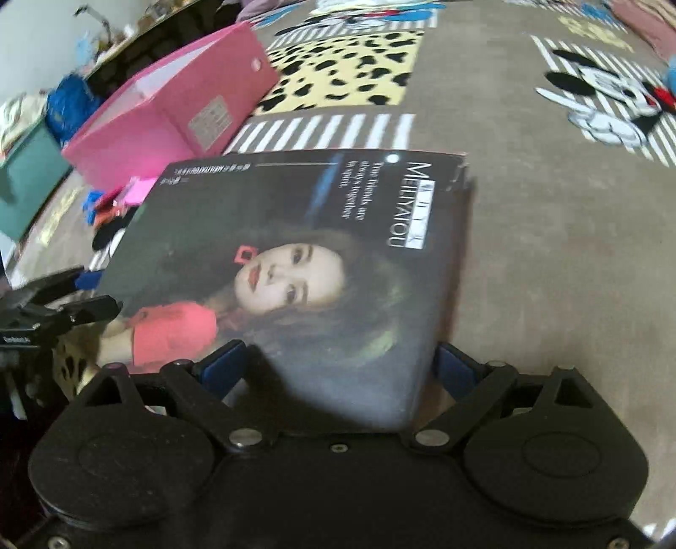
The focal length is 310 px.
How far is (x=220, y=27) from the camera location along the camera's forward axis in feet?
4.86

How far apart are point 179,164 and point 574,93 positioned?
422 millimetres

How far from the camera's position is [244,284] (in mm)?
174

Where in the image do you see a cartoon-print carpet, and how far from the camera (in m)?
(528,232), 0.171 m

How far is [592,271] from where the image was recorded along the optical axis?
0.477ft

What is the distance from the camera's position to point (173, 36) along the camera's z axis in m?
1.53

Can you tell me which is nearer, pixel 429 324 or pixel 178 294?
pixel 429 324

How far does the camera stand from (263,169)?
21.8 cm

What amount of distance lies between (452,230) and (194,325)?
15.2cm

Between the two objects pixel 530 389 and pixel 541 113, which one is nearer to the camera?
pixel 530 389

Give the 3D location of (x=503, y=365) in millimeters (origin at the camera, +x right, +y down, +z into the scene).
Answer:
(54, 31, 91)

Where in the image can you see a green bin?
[25, 190]

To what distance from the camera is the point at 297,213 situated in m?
0.19

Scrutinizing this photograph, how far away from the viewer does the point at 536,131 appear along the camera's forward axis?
0.694 feet

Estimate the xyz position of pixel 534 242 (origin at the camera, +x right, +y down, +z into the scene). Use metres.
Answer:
(0.120, -0.019, 0.167)

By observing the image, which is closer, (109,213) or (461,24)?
(109,213)

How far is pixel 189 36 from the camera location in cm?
156.1

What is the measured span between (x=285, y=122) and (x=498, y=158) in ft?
0.71

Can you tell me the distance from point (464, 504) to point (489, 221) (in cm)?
17.8
